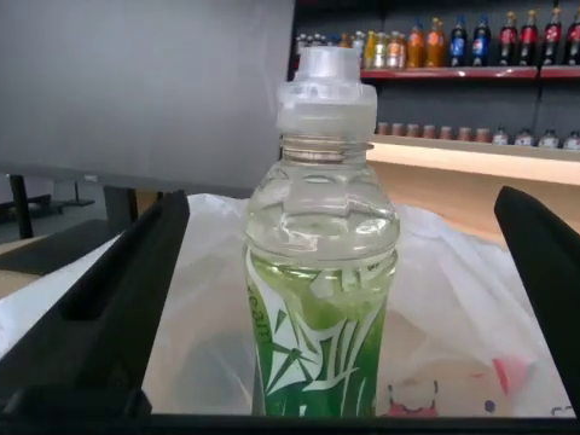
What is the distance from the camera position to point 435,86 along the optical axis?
1.88m

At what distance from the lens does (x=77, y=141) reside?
21.37 inches

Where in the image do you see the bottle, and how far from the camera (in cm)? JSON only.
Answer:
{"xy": [320, 261], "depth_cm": 14.8}

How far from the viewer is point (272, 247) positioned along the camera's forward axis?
0.15m

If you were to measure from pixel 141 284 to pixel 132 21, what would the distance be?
505mm

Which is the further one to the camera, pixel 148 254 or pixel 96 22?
pixel 96 22

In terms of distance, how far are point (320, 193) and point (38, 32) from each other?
0.55 m

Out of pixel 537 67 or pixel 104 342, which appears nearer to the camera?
pixel 104 342

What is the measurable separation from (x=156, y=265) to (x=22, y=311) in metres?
0.11

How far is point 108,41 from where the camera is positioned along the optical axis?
50.6cm

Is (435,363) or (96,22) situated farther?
(96,22)

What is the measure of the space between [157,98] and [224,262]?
0.32 metres

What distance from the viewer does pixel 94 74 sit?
519 millimetres

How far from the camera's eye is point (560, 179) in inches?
12.43

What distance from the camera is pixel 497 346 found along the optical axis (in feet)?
0.80

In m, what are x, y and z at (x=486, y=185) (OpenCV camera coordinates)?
(0.226, -0.036, 0.442)

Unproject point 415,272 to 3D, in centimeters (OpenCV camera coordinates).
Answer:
(8.7, 3.9, 27.2)

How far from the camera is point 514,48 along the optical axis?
5.121ft
